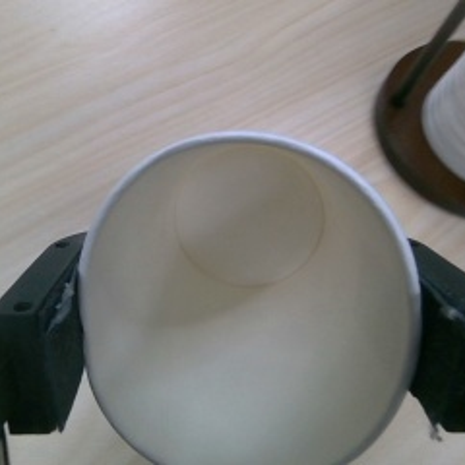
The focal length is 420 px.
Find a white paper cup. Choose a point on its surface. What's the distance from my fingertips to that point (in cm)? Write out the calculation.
Where the fingertips would meet: at (228, 260), depth ≈ 11.4 cm
White paper cup: at (250, 305), depth ≈ 12.3 cm
Ahead = object depth - fingertip depth = 12.3 - 11.4 = 0.9 cm
Right of the fingertips ≈ 0.7 cm
Down from the fingertips ≈ 1.4 cm
Straight-line distance = √(ahead² + right² + down²) = √(0.9² + 0.7² + 1.4²) = 1.8 cm
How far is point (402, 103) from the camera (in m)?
0.217
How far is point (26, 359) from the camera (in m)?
0.068
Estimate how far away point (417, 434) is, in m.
0.174
